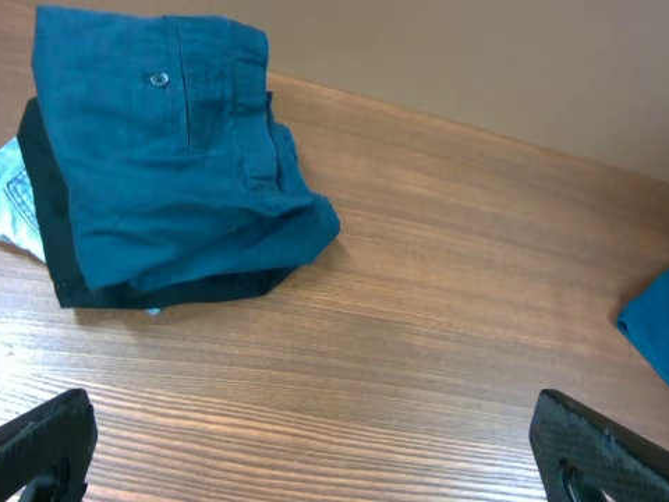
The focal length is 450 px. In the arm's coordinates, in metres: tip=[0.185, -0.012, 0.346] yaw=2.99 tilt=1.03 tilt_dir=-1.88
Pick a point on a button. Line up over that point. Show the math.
Button: at (159, 78)
Going straight down, the gripper lands at: (207, 497)
Offset right in the picture ≈ -0.096 m
Offset up in the picture ≈ 0.329 m
Picture right, in the arm's axes = (cos(yaw), sin(yaw)) = (cos(2.99), sin(2.99)) = (-0.989, 0.151)
Picture up, in the arm's axes = (-sin(yaw), cos(yaw)) = (-0.151, -0.989)
Move = offset right × picture right + offset up × picture up = -0.096 × (-0.989, 0.151) + 0.329 × (-0.151, -0.989) = (0.045, -0.340) m
Target = tip + move = (0.185, -0.012) + (0.045, -0.340) = (0.230, -0.352) m
Distance to move = √(0.045² + (-0.340)²) = 0.343 m
Lined up to begin with (within 0.02 m)? 0.343 ≥ 0.02, so no
